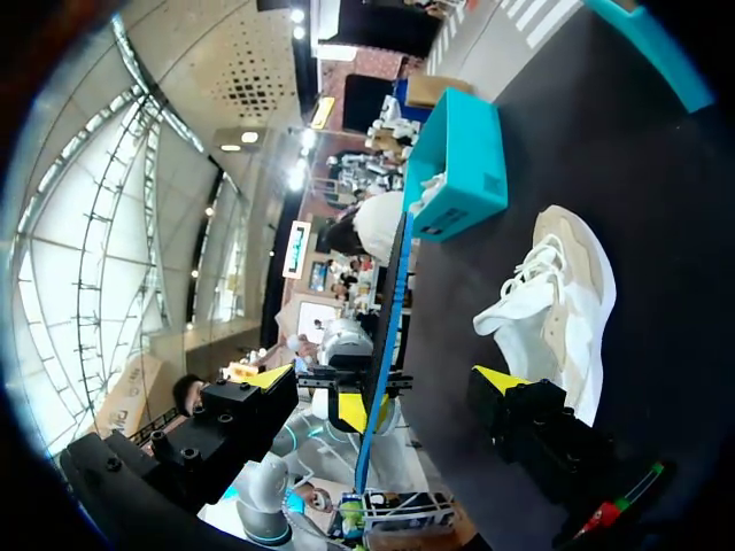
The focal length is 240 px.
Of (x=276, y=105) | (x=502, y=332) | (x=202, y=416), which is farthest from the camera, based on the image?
(x=276, y=105)

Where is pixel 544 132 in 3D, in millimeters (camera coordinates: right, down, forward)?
(286, -266, 296)

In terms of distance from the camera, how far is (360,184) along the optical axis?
4826 millimetres

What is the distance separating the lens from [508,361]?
0.796 feet

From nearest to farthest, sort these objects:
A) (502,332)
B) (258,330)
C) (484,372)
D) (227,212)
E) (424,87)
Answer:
(484,372) < (502,332) < (424,87) < (227,212) < (258,330)

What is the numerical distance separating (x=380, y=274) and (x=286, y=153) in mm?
5307

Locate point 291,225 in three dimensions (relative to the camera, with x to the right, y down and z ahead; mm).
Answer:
(-2811, -1725, 6832)

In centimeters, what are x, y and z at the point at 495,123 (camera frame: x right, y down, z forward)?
(26.3, -37.5, 43.5)

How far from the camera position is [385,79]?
14.614ft

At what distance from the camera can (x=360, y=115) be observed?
507.0cm

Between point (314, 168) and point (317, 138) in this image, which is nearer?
point (317, 138)

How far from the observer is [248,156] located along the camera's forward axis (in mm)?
5431

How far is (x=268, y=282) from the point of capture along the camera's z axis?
696.3 cm

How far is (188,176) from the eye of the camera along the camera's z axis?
161.42 inches

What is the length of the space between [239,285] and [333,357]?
7.399m

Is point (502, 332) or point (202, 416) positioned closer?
point (202, 416)

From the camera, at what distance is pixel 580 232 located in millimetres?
206

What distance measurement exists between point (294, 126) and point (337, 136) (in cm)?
123.9

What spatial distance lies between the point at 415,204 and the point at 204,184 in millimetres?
6787

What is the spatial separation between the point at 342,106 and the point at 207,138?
3.765 m

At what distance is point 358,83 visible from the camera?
14.778 feet

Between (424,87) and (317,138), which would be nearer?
(424,87)

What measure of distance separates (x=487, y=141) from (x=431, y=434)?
2.490 ft
